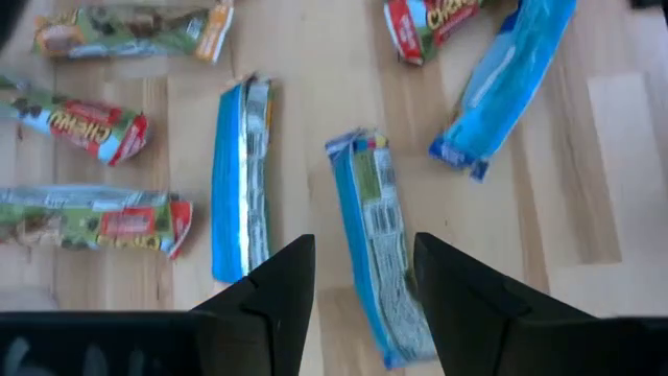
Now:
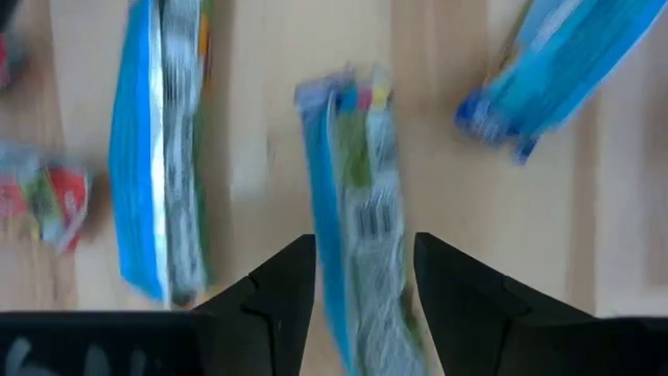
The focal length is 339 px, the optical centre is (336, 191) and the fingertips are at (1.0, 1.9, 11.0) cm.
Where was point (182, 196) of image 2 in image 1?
[257, 213]
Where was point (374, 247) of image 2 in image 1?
[385, 237]
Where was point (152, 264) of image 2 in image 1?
[238, 261]
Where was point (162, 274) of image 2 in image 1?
[244, 268]
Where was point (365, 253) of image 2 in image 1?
[380, 240]
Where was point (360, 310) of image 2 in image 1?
[379, 280]
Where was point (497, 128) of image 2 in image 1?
[457, 159]
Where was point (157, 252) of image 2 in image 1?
[241, 251]
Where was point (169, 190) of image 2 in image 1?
[250, 207]
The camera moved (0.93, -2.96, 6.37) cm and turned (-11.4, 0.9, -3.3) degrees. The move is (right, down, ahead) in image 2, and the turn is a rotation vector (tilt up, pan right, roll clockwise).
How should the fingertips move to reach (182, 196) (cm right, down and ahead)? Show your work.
Same point in image 1: (257, 213)
Lens distortion: small
With the camera's turn undone = (257, 213) rotated by (11.4, -0.9, 3.3) degrees = (251, 140)
Parallax in x = 251 − 182 = 69 px
Pixels from centre = 251 − 336 = -85 px
Depth = (focal length × move right − pixels from centre × move ahead) ÷ parallax = (339 × 0.93 − (-85) × 6.37) ÷ 69 = (315.27 − (-541.45)) ÷ 69 = 856.72 ÷ 69 = 12.4 cm
Right of the camera = (x − centre x) × depth ÷ focal length = (182 − 336) × 12.4 ÷ 339 = -5.6 cm
Down from the camera = (y − centre y) × depth ÷ focal length = (196 − 191) × 12.4 ÷ 339 = 0.2 cm
From the fingertips = (right, down, depth) − fingertips = (-5.6, 0.2, 12.4) − (1.0, 1.9, 11.0) = (-6.6, -1.7, 1.4) cm
Between the fingers? no
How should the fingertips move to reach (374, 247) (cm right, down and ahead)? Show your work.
Same point in image 1: (385, 237)
Lens distortion: small
With the camera's turn undone = (385, 237) rotated by (11.4, -0.9, 3.3) degrees = (378, 172)
Parallax in y = 172 − 247 = -75 px
Pixels from centre = 172 − 191 = -19 px
Depth = (focal length × move down − pixels from centre × move ahead) ÷ parallax = (339 × (-2.96) − (-19) × 6.37) ÷ (-75) = (-1003.44 − (-121.03)) ÷ (-75) = -882.41 ÷ (-75) = 11.8 cm
Right of the camera = (x − centre x) × depth ÷ focal length = (374 − 336) × 11.8 ÷ 339 = 1.3 cm
Down from the camera = (y − centre y) × depth ÷ focal length = (247 − 191) × 11.8 ÷ 339 = 1.9 cm
From the fingertips = (right, down, depth) − fingertips = (1.3, 1.9, 11.8) − (1.0, 1.9, 11.0) = (0.3, 0.0, 0.8) cm
Between the fingers? maybe
